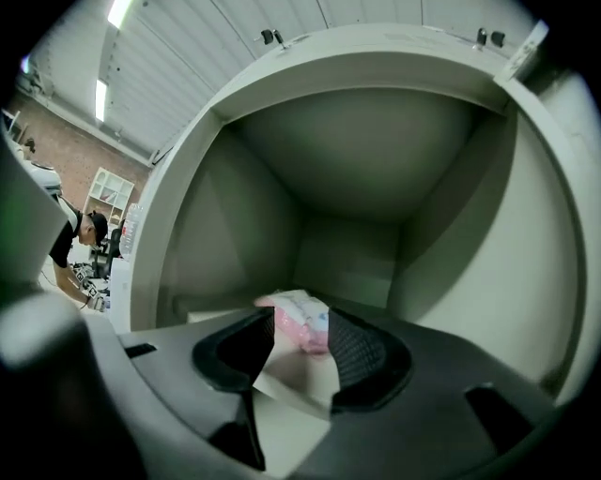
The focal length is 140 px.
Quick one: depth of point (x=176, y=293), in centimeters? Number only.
13.1
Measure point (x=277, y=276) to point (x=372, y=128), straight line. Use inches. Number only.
13.4
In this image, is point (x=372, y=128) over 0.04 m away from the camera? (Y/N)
Y
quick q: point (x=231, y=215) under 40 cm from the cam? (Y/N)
Y
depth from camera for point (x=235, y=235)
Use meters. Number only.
0.208
